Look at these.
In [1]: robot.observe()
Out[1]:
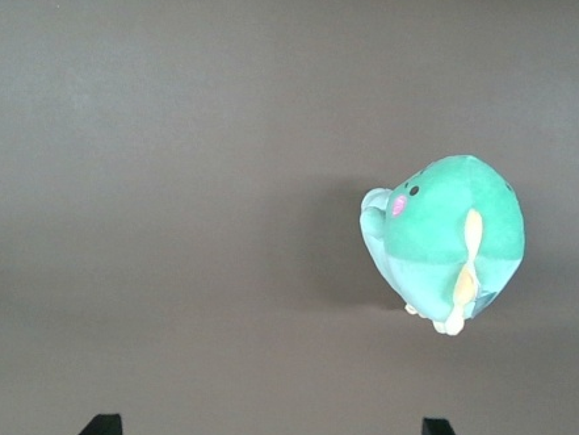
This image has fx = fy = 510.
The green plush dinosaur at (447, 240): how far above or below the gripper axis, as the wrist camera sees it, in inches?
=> up: 1.6
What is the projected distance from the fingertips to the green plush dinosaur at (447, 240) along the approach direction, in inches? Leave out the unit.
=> 7.6
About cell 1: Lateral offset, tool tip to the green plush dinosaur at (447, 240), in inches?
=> right: 4.2
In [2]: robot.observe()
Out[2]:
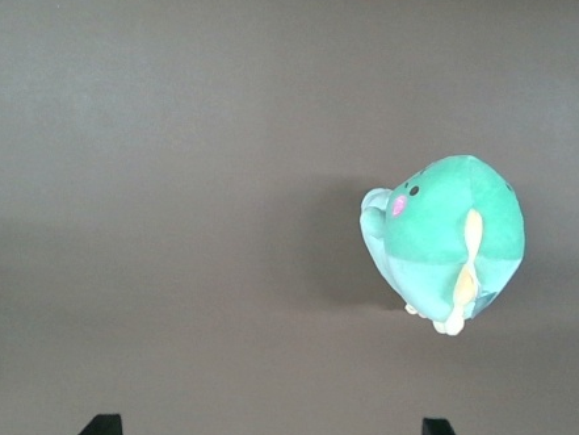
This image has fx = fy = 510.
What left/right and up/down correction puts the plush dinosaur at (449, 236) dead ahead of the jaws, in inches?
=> right: 4.3, then up: 1.7
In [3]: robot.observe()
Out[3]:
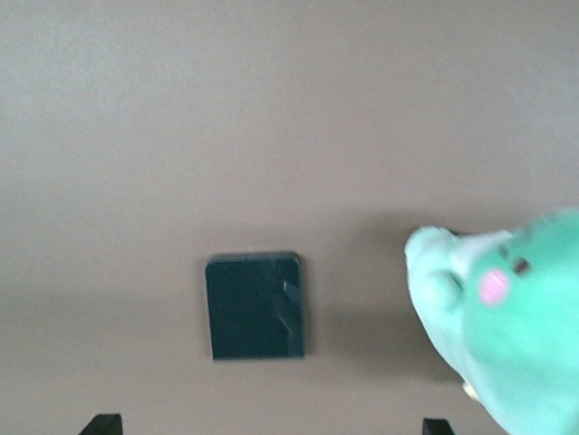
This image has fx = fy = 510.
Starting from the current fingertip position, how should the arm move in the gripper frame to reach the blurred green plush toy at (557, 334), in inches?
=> right: 4.7, then up: 0.5, then forward: 2.3
